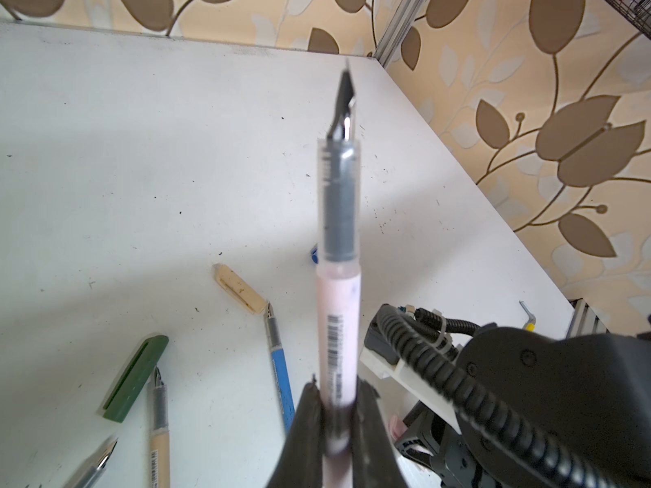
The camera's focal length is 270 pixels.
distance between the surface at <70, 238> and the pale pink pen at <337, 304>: 11 inches
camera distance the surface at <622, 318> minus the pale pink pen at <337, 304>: 18 inches
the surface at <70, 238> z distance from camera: 10 inches
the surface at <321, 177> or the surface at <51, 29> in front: the surface at <321, 177>
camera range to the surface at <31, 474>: 7 inches
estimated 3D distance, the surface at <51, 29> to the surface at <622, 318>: 40 inches
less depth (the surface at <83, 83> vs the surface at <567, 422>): the surface at <567, 422>
